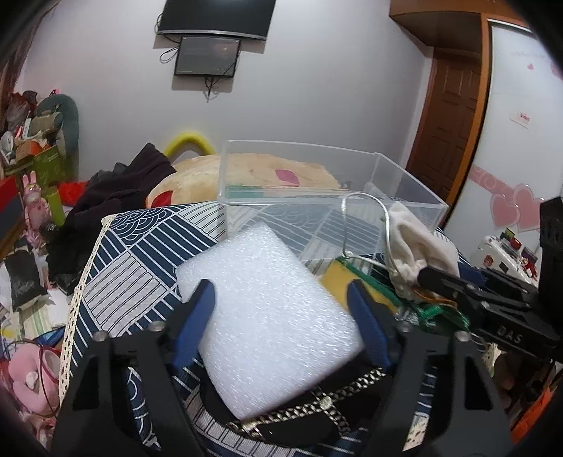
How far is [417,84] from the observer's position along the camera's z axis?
1561 millimetres

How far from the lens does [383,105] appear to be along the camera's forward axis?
1620 mm

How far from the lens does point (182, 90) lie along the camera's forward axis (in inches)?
43.76

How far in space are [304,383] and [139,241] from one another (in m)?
0.212

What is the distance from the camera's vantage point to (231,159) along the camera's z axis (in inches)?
11.40

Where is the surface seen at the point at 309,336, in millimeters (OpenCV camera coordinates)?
(14, 54, 98)

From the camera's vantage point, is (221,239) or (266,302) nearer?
(266,302)

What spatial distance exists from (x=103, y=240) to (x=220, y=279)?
18.0 cm

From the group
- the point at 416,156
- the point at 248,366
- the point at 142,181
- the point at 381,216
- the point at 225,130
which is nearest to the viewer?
the point at 248,366

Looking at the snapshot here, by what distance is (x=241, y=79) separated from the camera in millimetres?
1204

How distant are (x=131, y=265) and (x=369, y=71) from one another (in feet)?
6.741

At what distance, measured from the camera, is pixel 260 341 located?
97 millimetres

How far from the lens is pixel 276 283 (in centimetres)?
12.2

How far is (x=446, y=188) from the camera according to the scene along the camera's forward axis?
5.199ft

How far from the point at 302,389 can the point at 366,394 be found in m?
0.057

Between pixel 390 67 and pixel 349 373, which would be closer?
pixel 349 373

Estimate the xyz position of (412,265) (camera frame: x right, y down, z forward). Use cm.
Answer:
(10.9, 3.2, 15.5)
